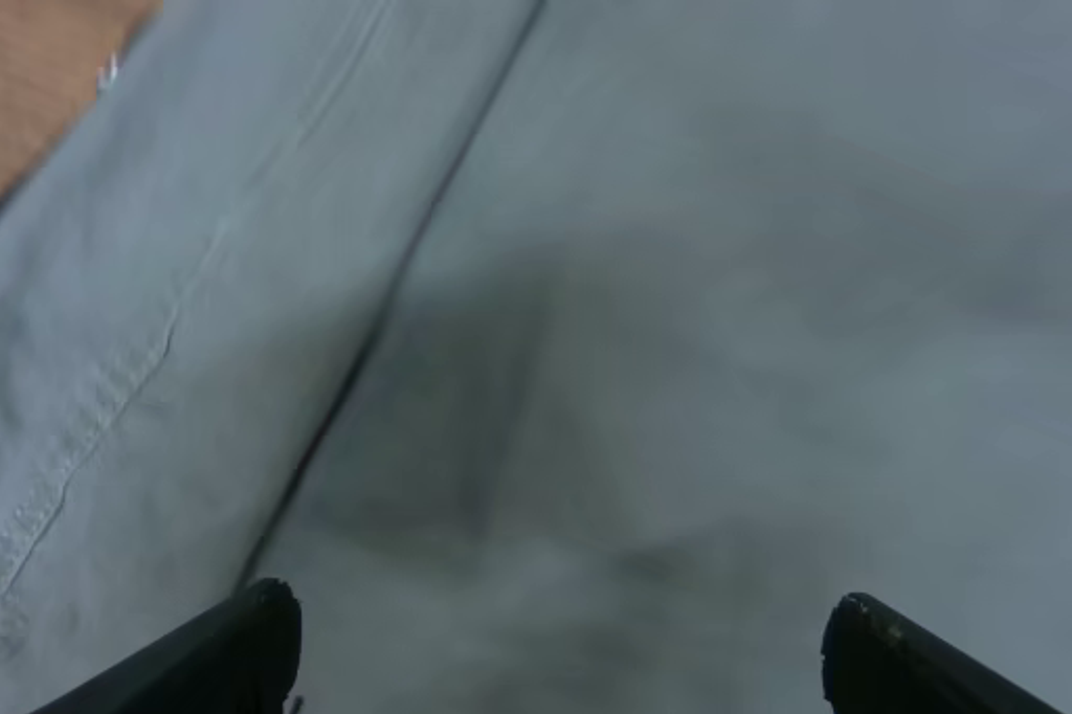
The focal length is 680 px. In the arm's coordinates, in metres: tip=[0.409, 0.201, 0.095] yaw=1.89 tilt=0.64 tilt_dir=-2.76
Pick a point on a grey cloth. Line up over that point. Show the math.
Grey cloth: at (800, 357)
Spot straight below the gripper: (574, 578)
Error right in the picture ≈ 0.049 m
Error up in the picture ≈ 0.048 m
Picture right, in the arm's axes = (cos(yaw), sin(yaw)) = (cos(1.89), sin(1.89)) = (-0.314, 0.949)
Picture up, in the arm's axes = (-sin(yaw), cos(yaw)) = (-0.949, -0.314)
Move = error right · picture right + error up · picture up = 0.049 · (-0.314, 0.949) + 0.048 · (-0.949, -0.314) = (-0.061, 0.031) m
Goal = tip + move = (0.409, 0.201) + (-0.061, 0.031) = (0.348, 0.232) m
Distance to move = √((-0.061)² + 0.031²) = 0.068 m
Already lined up (within 0.02 m)? 0.068 ≥ 0.02, so no
